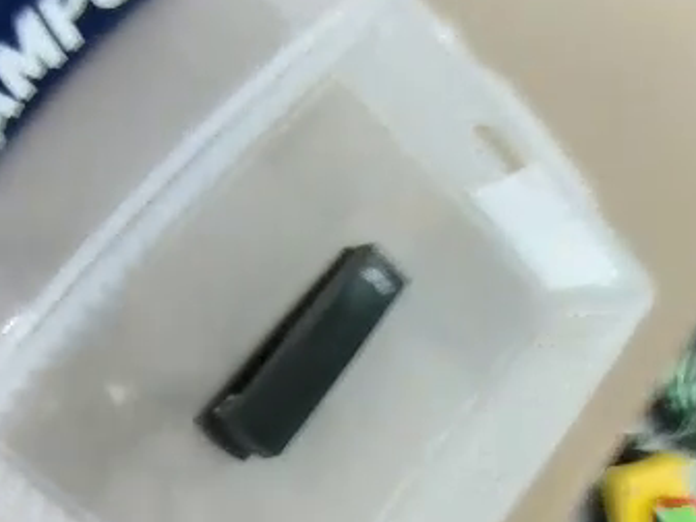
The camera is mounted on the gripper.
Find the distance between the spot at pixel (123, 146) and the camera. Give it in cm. 37.3 centimetres
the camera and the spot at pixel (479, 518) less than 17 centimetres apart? no
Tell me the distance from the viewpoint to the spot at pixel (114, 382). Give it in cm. 35.7 centimetres
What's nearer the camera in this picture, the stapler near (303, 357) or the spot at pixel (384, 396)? the stapler near (303, 357)
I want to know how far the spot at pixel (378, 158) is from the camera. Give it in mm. 434 millimetres
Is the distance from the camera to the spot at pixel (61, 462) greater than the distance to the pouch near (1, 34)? yes
